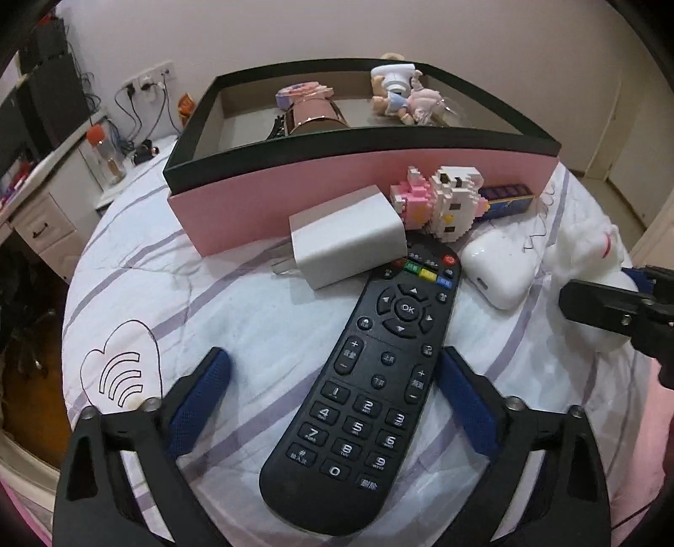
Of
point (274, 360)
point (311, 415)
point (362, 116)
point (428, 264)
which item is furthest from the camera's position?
point (362, 116)

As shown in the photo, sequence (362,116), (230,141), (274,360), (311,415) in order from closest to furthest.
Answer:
(311,415) < (274,360) < (230,141) < (362,116)

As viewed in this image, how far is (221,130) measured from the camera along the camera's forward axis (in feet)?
0.72

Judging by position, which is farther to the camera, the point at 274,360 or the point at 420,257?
the point at 420,257

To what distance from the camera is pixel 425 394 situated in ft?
0.29

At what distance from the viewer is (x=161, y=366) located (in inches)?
3.92

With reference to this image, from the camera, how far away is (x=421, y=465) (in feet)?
0.26

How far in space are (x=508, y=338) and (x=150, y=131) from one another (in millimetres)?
1307

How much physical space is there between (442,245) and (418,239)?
0.58 inches

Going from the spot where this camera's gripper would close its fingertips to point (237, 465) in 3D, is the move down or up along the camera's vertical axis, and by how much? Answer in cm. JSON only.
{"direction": "down", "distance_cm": 4.0}

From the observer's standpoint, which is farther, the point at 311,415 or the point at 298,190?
the point at 298,190

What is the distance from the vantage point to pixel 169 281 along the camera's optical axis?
4.99 inches

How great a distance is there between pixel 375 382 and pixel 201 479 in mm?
85

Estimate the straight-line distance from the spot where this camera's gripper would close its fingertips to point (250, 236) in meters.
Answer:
0.07

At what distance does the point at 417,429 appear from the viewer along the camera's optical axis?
0.09 metres

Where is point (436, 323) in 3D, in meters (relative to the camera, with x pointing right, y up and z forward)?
(0.046, -0.021, 0.106)

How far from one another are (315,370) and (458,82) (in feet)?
1.09

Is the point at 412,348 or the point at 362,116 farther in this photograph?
the point at 362,116

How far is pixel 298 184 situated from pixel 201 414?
0.358 feet

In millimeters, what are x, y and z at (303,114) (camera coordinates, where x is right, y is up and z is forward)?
(-17, 104, 143)

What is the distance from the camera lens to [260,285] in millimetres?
126

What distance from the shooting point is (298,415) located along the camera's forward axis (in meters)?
0.08

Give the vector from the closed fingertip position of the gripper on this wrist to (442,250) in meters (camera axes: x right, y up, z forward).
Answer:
(0.061, 0.049, 0.001)

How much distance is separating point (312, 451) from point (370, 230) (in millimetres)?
91

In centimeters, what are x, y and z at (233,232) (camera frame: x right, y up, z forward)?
(-5.2, 2.4, 13.2)

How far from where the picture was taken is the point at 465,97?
21.6cm

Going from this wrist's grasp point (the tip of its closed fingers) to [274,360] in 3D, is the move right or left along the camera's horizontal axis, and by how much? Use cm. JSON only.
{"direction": "left", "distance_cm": 2.4}
